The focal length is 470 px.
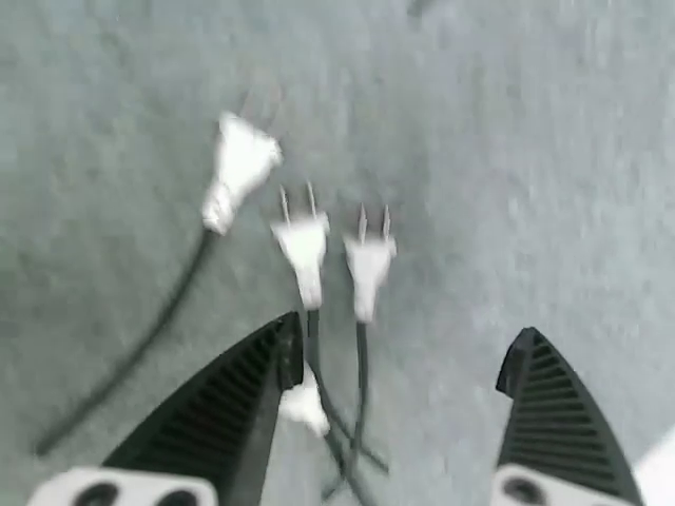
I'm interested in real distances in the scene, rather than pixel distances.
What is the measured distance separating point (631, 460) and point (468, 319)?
1.026 feet

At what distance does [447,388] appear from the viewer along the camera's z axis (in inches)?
12.06

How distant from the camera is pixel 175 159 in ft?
0.606

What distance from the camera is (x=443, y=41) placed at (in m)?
0.217

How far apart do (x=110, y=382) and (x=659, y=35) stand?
1.128 feet

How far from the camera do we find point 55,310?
18.3 cm

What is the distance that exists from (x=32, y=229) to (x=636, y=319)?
0.402 m

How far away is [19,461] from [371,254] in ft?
0.573

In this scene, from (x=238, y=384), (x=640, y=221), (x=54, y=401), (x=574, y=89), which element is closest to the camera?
(x=238, y=384)

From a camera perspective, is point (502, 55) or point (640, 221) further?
point (640, 221)

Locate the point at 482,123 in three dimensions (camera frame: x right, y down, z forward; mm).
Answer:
(68, -66, 243)

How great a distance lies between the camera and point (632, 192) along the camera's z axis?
1.037ft

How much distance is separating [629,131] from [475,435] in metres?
0.225

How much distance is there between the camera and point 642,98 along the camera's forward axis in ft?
0.945

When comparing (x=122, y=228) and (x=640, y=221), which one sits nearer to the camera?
(x=122, y=228)

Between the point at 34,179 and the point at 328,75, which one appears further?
the point at 328,75

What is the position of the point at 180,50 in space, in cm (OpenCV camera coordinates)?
(-6.0, -7.3, 17.2)

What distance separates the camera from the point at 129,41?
164mm

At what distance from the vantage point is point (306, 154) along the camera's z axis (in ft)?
0.680

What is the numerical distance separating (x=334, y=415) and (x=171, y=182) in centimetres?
15.9

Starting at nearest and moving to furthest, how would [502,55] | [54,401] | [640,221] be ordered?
1. [54,401]
2. [502,55]
3. [640,221]

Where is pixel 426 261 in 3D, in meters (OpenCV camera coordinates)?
(0.043, 0.005, 0.260)

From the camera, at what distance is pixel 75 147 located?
16.8cm
